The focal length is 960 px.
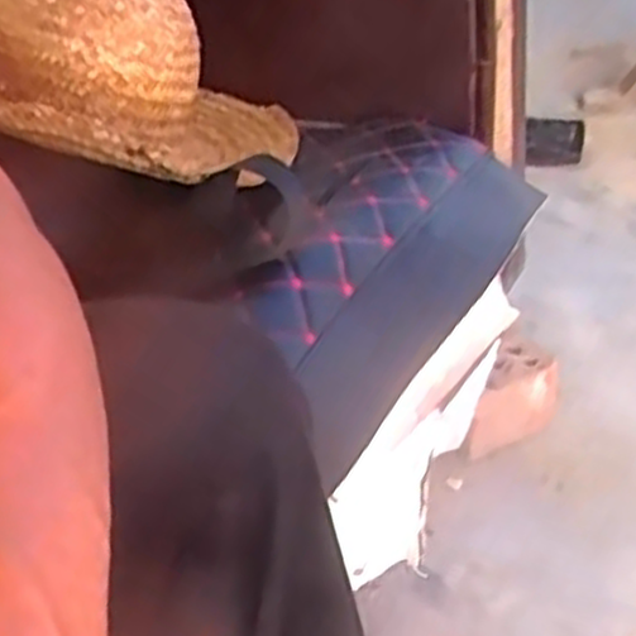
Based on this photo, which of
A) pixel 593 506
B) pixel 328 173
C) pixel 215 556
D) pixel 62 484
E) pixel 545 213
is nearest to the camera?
pixel 62 484

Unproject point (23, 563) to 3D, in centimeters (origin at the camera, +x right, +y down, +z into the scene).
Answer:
(-7.7, 6.4, 24.2)

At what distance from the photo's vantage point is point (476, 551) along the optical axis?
934 mm

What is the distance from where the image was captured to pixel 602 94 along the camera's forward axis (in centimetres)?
165.0

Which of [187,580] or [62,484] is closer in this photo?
[62,484]

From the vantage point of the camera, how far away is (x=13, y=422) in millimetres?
275

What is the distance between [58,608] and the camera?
0.780 ft

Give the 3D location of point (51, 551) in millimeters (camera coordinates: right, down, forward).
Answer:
(-72, 63, 251)

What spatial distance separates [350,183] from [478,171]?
0.372ft

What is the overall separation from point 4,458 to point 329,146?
0.671 m

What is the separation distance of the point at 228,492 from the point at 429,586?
56.7 cm

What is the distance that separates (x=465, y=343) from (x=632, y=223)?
2.148 feet

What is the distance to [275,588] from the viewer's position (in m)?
0.407

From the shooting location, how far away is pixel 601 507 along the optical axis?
0.981 meters

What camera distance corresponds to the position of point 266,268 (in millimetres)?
709

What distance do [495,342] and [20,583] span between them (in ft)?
2.225

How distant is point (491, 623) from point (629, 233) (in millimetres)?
683

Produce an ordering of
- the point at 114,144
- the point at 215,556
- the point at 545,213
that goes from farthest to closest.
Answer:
the point at 545,213 → the point at 114,144 → the point at 215,556

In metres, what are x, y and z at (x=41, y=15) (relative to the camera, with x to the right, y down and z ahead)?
(-0.214, -0.229, 0.779)

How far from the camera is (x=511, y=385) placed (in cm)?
100.5

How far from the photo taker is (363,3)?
92.9 cm

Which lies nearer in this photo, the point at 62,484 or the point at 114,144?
the point at 62,484

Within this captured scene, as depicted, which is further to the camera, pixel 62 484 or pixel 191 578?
pixel 191 578
